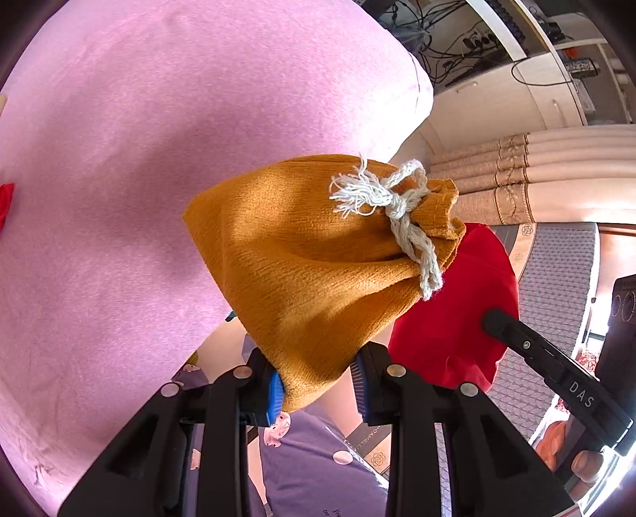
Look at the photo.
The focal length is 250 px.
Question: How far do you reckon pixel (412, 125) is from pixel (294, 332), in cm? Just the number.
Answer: 31.7

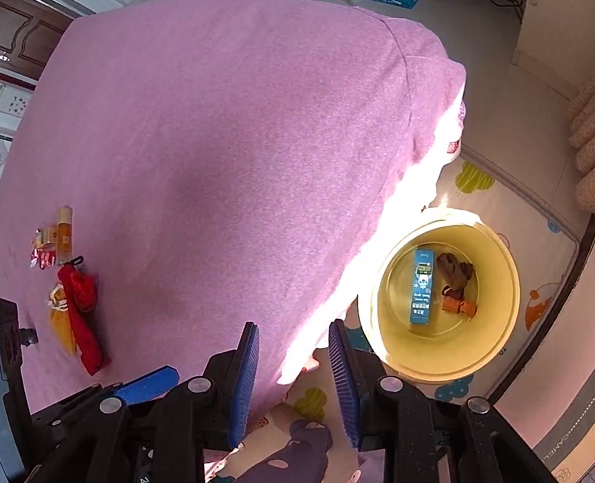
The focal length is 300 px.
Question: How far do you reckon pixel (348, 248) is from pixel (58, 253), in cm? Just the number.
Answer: 54.9

